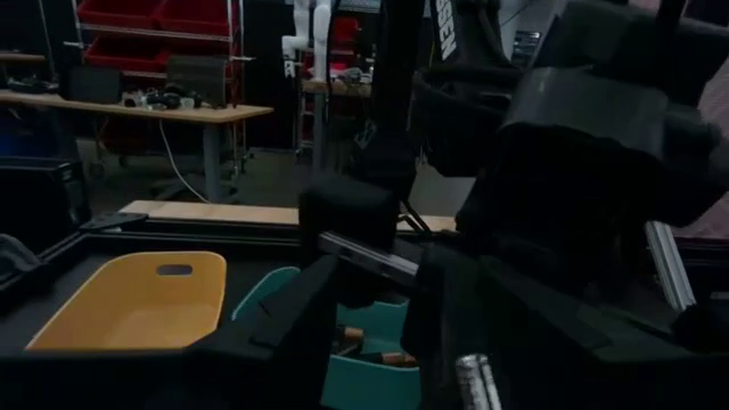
**I'm wondering how far the spot at pixel 273,343 is from the yellow tray at 125,302. Answer in metres.**
The distance is about 0.347 m.

**How far away does the yellow tray at 125,302 sit from the point where this was shot in metres?**
I'd estimate 0.333 m.

**Does the camera see the spot at pixel 447,44 at a greater distance than the spot at pixel 439,353? (yes/no)**
yes

**What depth does the camera see the spot at pixel 207,85 at in metres?**
The spot at pixel 207,85 sits about 2.728 m away.

